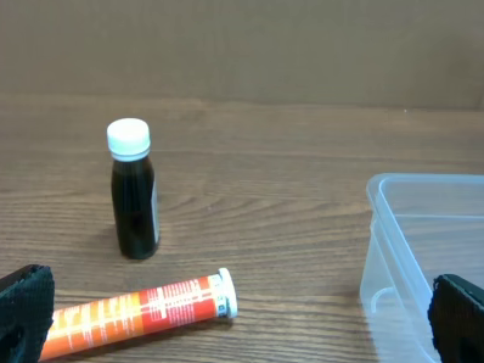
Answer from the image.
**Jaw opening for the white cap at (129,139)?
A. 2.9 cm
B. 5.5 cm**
A

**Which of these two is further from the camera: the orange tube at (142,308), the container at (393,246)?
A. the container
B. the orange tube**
B

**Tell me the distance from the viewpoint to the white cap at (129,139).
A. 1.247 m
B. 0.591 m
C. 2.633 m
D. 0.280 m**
D

